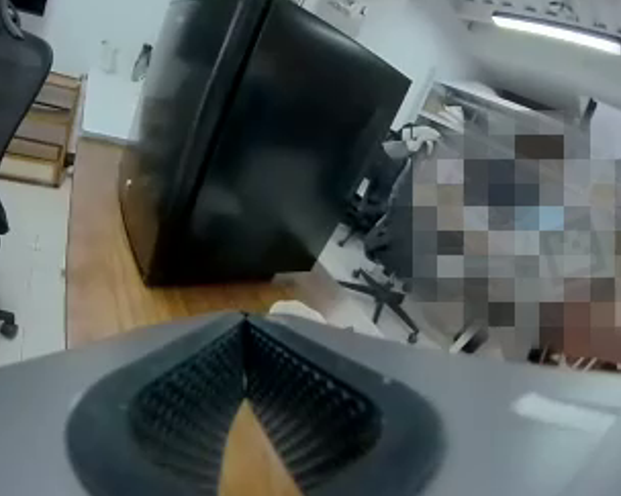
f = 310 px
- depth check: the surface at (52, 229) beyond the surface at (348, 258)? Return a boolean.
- false
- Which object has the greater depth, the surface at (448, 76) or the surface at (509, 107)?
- The surface at (448, 76) is the more distant one.
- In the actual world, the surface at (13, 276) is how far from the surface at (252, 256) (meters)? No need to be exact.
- It's about 1.2 metres.
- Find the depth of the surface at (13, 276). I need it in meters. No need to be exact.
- 0.9 metres, roughly.
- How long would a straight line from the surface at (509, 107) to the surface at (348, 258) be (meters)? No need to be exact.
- Straight line: 2.2 metres.
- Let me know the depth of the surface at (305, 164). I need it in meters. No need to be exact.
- It's 0.5 metres away.
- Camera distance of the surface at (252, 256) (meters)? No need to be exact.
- 0.6 metres.
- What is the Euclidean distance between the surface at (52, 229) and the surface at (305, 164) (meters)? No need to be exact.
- About 1.5 metres apart.
